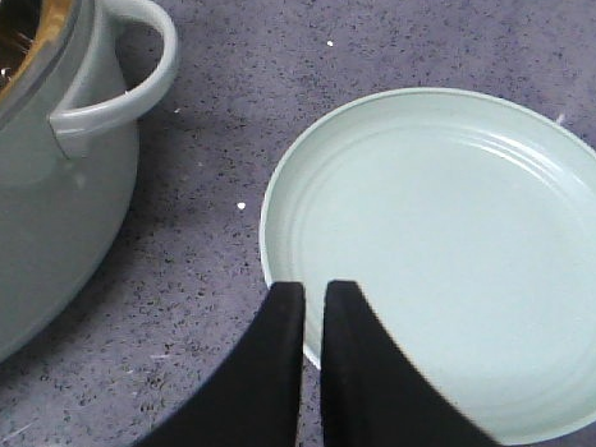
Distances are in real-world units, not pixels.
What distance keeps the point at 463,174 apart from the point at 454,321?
0.294 feet

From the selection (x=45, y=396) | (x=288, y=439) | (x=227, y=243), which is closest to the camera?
(x=288, y=439)

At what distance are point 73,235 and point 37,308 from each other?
3.3 centimetres

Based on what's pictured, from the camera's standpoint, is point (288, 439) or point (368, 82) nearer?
point (288, 439)

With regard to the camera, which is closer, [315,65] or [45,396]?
[45,396]

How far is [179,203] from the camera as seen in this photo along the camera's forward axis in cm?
35.5

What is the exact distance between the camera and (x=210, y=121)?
0.39m

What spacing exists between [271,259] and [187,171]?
3.56 inches

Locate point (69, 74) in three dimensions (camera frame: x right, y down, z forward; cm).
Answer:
(-8.4, -5.5, 23.4)

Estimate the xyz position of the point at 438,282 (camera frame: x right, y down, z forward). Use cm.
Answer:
(7.1, 3.0, 32.6)

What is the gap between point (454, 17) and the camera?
1.477ft

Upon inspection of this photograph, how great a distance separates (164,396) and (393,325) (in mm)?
111

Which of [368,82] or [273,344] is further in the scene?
[368,82]

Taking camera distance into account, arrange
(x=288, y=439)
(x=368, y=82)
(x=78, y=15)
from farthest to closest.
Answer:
(x=368, y=82) > (x=78, y=15) > (x=288, y=439)

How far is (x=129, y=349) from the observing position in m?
0.31

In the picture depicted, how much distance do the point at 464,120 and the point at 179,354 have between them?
20.4cm

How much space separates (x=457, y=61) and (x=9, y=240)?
1.003ft

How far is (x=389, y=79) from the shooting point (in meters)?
0.41

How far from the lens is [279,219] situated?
327 mm

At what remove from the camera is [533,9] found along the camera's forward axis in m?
0.46

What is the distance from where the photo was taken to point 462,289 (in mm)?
325

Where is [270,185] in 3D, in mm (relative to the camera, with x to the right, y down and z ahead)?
(-14, -19, 327)

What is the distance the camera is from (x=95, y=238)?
288 millimetres
